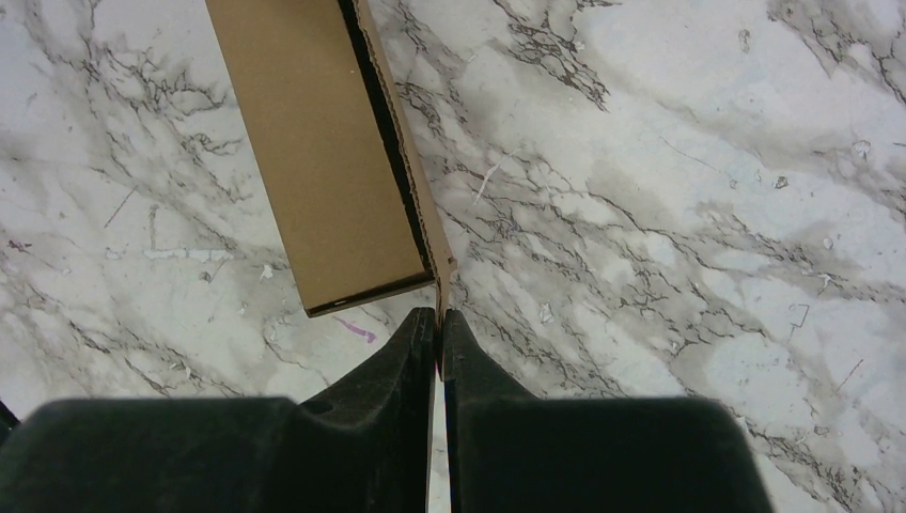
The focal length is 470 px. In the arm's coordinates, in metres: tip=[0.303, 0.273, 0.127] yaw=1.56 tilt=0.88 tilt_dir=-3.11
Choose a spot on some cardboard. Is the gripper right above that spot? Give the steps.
Cardboard: pixel (366, 245)
Spot straight below the gripper: (457, 295)
Gap right in the picture ≈ -0.027 m
Gap up in the picture ≈ 0.024 m
Picture right, in the arm's axes = (cos(yaw), sin(yaw)) = (cos(1.56), sin(1.56)) = (0.011, 1.000)
Picture up, in the arm's axes = (-sin(yaw), cos(yaw)) = (-1.000, 0.011)
Move = gap right × picture right + gap up × picture up = -0.027 × (0.011, 1.000) + 0.024 × (-1.000, 0.011) = (-0.024, -0.027) m
New position = tip + move = (0.303, 0.273) + (-0.024, -0.027) = (0.279, 0.246) m
Distance to move = √((-0.024)² + (-0.027)²) = 0.036 m
Lined up (within 0.02 m)? 0.036 ≥ 0.02, so no
